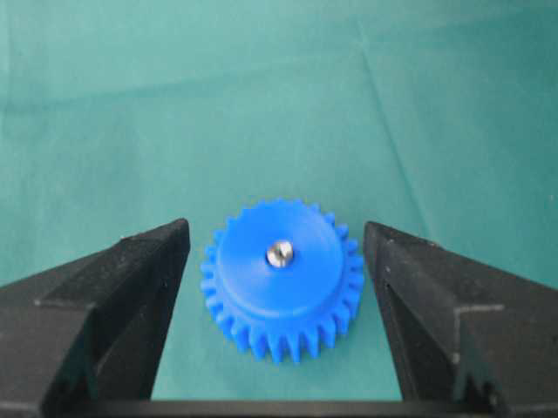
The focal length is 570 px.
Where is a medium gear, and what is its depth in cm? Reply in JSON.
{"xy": [282, 280], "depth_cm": 25.6}
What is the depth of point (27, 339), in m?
0.084
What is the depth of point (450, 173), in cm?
32.8
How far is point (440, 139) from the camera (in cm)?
34.0
